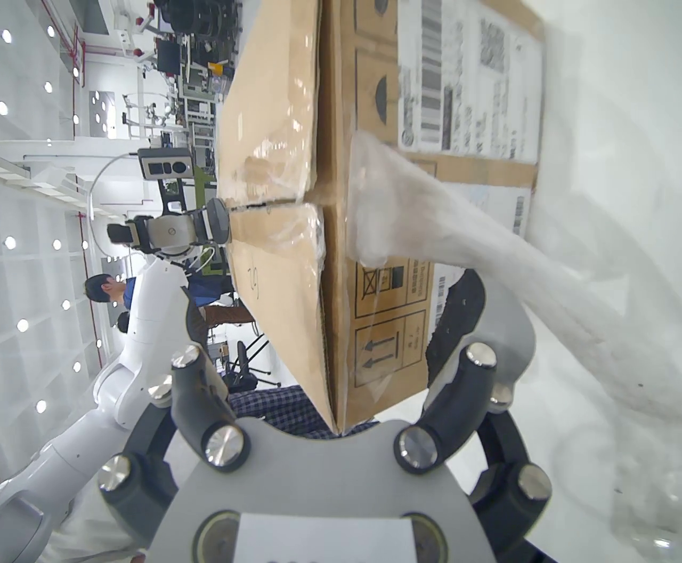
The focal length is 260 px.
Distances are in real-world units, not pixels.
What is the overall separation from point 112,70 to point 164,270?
702.1cm

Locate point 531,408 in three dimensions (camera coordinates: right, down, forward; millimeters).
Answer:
(158, 110, 188)

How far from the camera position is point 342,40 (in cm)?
8.8

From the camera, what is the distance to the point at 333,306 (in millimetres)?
115

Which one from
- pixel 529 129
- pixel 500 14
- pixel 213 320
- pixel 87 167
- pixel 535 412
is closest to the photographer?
pixel 500 14

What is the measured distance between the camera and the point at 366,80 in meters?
0.10

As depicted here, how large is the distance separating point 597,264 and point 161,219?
42.5 cm

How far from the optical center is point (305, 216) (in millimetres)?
117

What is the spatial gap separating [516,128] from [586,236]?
8.0 centimetres

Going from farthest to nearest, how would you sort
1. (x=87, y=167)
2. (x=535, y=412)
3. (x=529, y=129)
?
1. (x=87, y=167)
2. (x=535, y=412)
3. (x=529, y=129)

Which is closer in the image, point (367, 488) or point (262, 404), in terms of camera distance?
point (367, 488)

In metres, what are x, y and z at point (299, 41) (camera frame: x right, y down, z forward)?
(-0.014, -0.094, 0.100)

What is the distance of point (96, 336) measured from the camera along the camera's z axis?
5182 mm

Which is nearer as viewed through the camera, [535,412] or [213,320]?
[535,412]

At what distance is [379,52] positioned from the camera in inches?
3.74

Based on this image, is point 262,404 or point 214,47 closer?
point 262,404

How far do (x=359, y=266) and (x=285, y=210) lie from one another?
0.06 meters

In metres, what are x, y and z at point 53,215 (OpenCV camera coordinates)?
(-5.584, -1.090, 4.706)

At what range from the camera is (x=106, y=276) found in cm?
154.4

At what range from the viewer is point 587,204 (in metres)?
0.14

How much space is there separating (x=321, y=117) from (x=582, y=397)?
0.24 meters

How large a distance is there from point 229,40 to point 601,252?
4566 mm

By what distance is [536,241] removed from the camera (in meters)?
0.17
